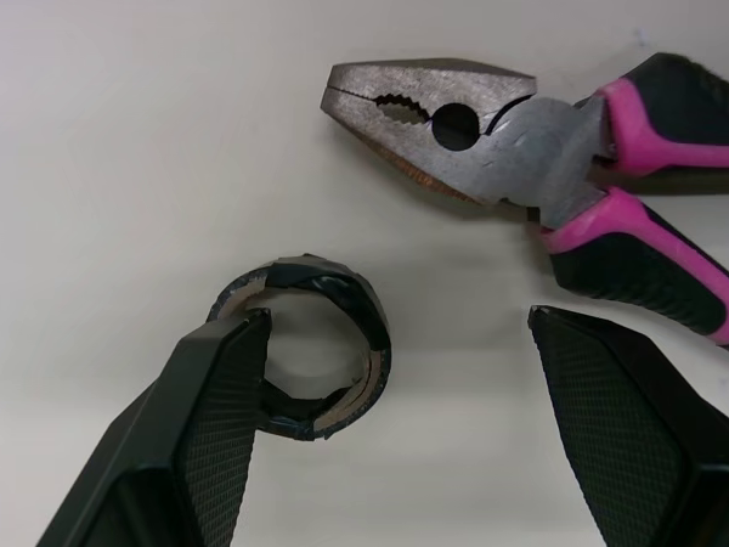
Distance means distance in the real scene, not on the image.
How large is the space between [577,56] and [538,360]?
0.065 m

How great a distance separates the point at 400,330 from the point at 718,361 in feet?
0.247

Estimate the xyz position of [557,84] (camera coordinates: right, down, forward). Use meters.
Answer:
(0.039, -0.038, 0.095)

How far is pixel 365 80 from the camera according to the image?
0.311 feet

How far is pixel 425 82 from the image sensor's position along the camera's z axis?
0.302 feet

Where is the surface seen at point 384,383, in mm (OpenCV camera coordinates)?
(5, 25, 109)

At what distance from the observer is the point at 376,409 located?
11.3 cm

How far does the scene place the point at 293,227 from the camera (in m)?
0.111

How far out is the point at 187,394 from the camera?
65mm

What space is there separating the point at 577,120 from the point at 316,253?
6.1 cm

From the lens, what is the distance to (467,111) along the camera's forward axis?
0.306 ft

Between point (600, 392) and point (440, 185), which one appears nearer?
point (600, 392)

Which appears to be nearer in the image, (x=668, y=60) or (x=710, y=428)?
(x=710, y=428)

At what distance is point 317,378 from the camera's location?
118mm

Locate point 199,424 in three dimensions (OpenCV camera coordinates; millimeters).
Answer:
(-22, 20, 63)

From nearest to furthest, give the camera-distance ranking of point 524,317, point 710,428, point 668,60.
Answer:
point 710,428
point 668,60
point 524,317

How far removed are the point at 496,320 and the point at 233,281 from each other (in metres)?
0.061

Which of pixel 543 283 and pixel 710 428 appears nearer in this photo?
pixel 710 428

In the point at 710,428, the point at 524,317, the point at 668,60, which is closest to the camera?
the point at 710,428

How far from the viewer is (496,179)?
9.5cm

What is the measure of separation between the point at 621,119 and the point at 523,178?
2.0 centimetres

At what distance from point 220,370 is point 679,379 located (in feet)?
0.222

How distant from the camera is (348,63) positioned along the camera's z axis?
9.6 centimetres
